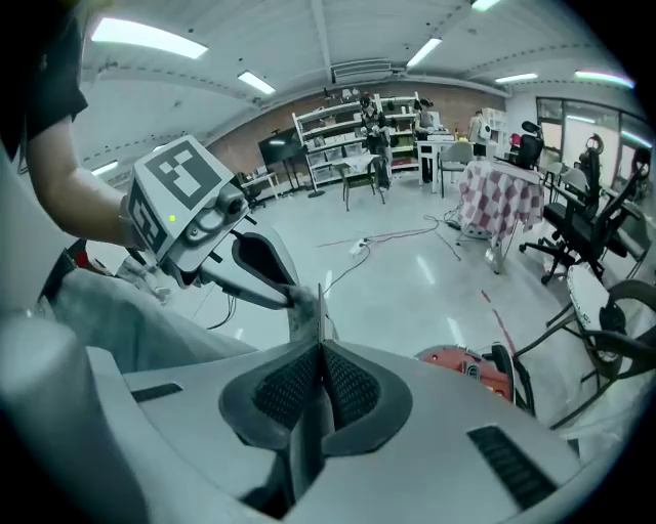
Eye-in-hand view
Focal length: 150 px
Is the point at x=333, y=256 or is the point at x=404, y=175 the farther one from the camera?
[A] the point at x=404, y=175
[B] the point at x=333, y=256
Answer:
A
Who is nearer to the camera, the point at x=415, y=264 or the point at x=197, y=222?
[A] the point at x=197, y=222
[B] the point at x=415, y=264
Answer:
A
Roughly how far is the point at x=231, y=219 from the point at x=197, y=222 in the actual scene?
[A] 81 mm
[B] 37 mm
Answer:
B
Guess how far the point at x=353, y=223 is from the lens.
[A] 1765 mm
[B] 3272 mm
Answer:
A
